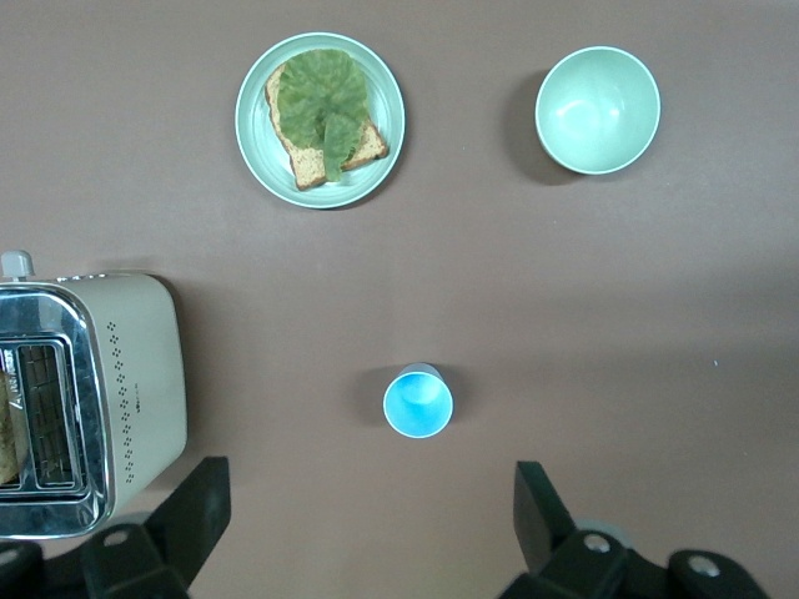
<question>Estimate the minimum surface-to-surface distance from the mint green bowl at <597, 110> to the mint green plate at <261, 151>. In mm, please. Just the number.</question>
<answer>146</answer>
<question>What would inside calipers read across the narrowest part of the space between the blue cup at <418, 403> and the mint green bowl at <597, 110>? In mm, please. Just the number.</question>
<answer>275</answer>
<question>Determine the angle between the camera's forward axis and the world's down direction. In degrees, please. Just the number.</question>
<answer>7</answer>
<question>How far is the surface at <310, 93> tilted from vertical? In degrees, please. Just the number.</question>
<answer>89</answer>
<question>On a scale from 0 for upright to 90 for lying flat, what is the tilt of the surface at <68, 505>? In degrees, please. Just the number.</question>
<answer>87</answer>
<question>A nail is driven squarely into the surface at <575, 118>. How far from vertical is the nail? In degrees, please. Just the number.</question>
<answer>3</answer>
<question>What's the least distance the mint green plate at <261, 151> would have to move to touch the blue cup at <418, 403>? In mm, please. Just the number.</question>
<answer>202</answer>
